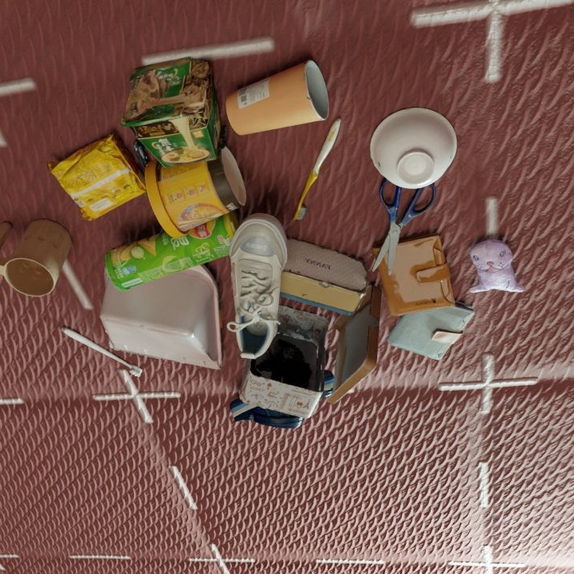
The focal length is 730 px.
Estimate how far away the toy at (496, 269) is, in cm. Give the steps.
Endpoints: (469, 290), (524, 289)
True size ~ 8.7 cm
Size in pixels = sqrt((524 - 469)**2 + (290 - 289)**2) = 55 px
Distance = focal length * true size / size in pixels = 730 * 8.7 / 55 = 115.5 cm
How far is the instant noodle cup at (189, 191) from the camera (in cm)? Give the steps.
Endpoints: (150, 204), (241, 174)
True size ~ 13.9 cm
Size in pixels = sqrt((241 - 150)**2 + (204 - 174)**2) = 96 px
Distance = focal length * true size / size in pixels = 730 * 13.9 / 96 = 105.7 cm
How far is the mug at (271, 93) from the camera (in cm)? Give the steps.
Endpoints: (229, 125), (326, 85)
True size ~ 13.8 cm
Size in pixels = sqrt((326 - 229)**2 + (125 - 85)**2) = 105 px
Distance = focal length * true size / size in pixels = 730 * 13.8 / 105 = 95.9 cm
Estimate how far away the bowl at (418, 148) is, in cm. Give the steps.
Endpoints: (369, 148), (456, 148)
True size ~ 11.9 cm
Size in pixels = 456 - 369 = 87 px
Distance = focal length * true size / size in pixels = 730 * 11.9 / 87 = 99.9 cm
